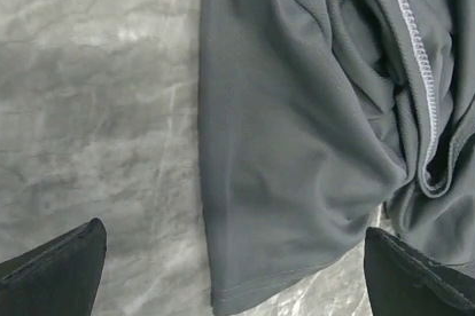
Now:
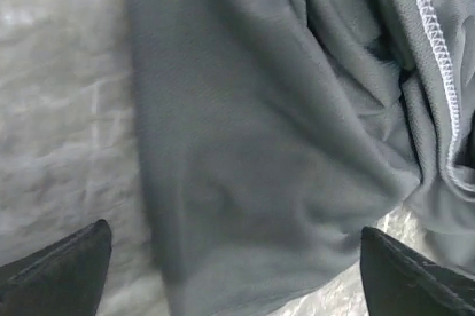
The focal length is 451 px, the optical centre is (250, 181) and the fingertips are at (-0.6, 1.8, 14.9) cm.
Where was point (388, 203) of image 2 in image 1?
[384, 190]
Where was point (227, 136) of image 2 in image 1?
[266, 132]
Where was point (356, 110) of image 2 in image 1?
[364, 113]
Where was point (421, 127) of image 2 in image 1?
[408, 131]
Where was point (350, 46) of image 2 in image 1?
[361, 65]
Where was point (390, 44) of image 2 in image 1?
[387, 65]
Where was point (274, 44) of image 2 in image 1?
[308, 60]
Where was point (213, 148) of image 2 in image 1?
[255, 141]
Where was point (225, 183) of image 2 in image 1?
[261, 171]
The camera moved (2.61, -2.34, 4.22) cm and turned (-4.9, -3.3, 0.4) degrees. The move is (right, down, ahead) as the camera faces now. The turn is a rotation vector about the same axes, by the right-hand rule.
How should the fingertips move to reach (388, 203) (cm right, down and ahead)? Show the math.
Same point in image 1: (384, 190)
Lens distortion: small
Corrected for the turn = (384, 190) rotated by (4.9, 3.3, -0.4) degrees = (413, 150)
Disparity in y = 150 - 203 = -53 px
Pixels from centre = 150 - 181 = -31 px
Depth = (focal length * move down - pixels from centre * move ahead) / disparity = (451 * (-2.34) - (-31) * 4.22) / (-53) = (-1055.34 - (-130.82)) / (-53) = -924.52 / (-53) = 17.4 cm
Right of the camera = (x - centre x) * depth / focal length = (388 - 250) * 17.4 / 451 = 5.3 cm
Down from the camera = (y - centre y) * depth / focal length = (203 - 181) * 17.4 / 451 = 0.8 cm
From the fingertips = (right, down, depth) - fingertips = (5.3, 0.8, 17.4) - (-0.6, 1.8, 14.9) = (5.9, -1.0, 2.5) cm
Is that point where the fingertips would close? no
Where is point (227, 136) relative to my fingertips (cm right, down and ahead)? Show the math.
Same point in image 1: (266, 132)
Lens distortion: small
Corrected for the turn = (266, 132) rotated by (4.9, 3.3, -0.4) degrees = (292, 92)
Disparity in x = 292 - 227 = 65 px
Pixels from centre = 292 - 250 = 42 px
Depth = (focal length * move right - pixels from centre * move ahead) / disparity = (451 * 2.61 - 42 * 4.22) / 65 = (1177.11 - 177.24) / 65 = 999.87 / 65 = 15.4 cm
Right of the camera = (x - centre x) * depth / focal length = (227 - 250) * 15.4 / 451 = -0.8 cm
Down from the camera = (y - centre y) * depth / focal length = (136 - 181) * 15.4 / 451 = -1.5 cm
From the fingertips = (right, down, depth) - fingertips = (-0.8, -1.5, 15.4) - (-0.6, 1.8, 14.9) = (-0.2, -3.3, 0.5) cm
Is that point where the fingertips would close? no
